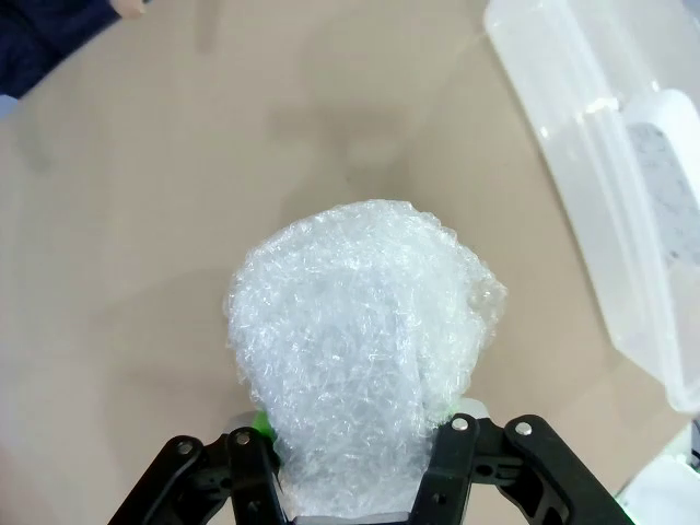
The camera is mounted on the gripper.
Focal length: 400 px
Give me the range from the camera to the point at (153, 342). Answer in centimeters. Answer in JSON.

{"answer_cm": 23.9}

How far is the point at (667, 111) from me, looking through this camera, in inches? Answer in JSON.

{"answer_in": 7.3}

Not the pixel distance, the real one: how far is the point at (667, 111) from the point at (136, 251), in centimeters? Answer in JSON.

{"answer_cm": 35.8}

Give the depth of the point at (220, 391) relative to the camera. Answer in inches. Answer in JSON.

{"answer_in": 9.8}

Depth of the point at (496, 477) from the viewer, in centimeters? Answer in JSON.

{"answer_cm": 9.7}

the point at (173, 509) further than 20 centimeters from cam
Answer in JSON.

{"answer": false}

